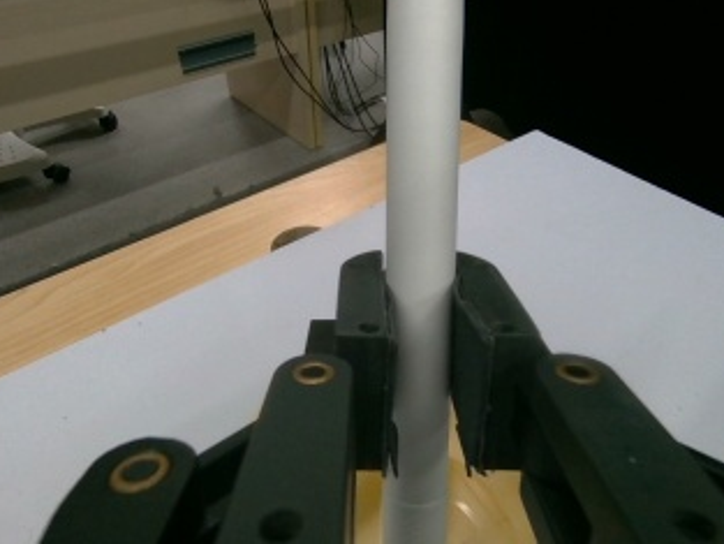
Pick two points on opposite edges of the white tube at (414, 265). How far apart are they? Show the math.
Actual span ≈ 1.2 cm
Endpoints: (387, 265), (454, 266)
Span in the image = √((454 − 387)² + (266 − 265)²) = 67 px
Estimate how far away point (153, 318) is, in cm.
30.2
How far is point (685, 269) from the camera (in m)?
0.332
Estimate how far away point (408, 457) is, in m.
0.095
